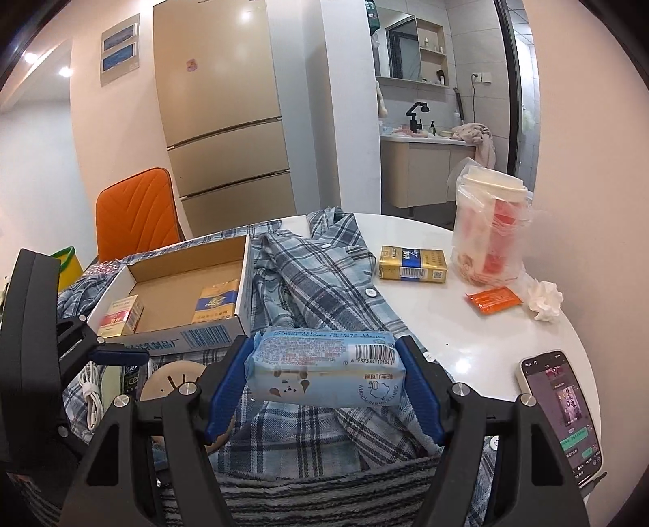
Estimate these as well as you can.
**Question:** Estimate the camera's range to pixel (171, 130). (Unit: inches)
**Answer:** 30.7 in

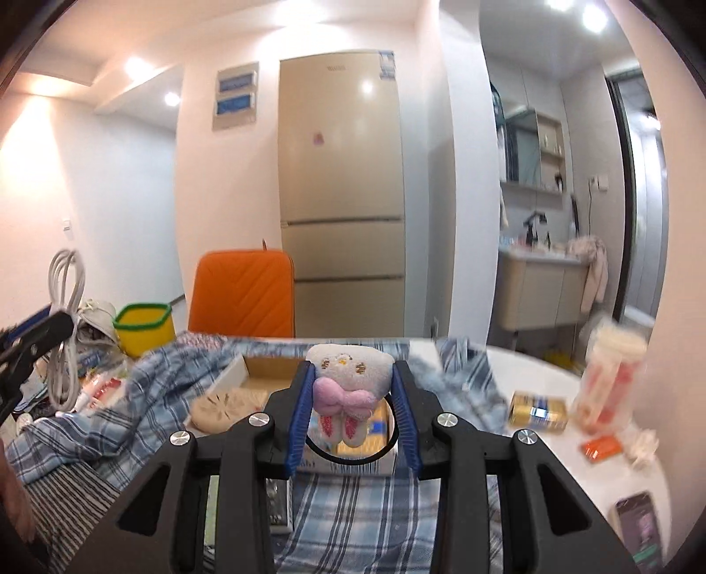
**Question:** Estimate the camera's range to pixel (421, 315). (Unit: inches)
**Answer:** 69.6 in

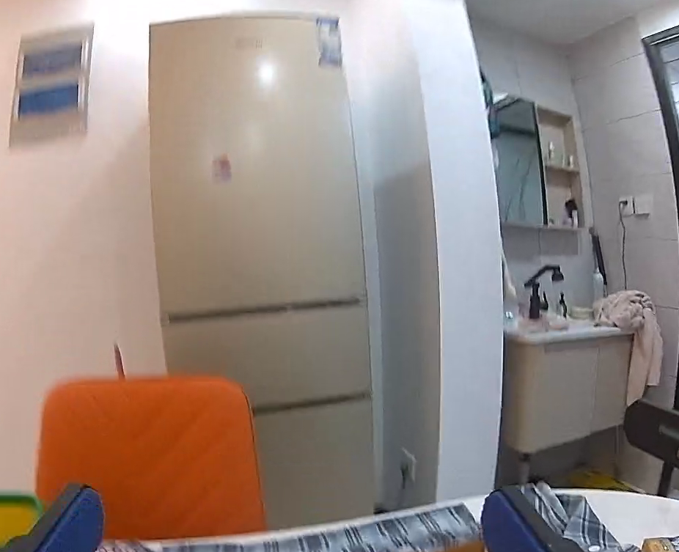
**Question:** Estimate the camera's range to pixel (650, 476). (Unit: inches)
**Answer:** 63.0 in

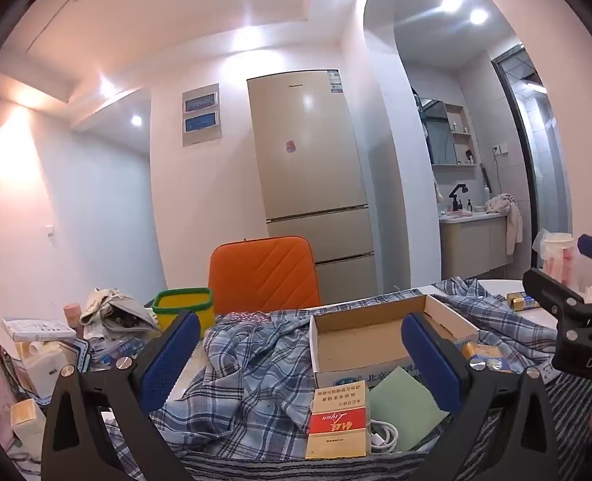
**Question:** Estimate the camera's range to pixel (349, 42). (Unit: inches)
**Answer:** 52.6 in

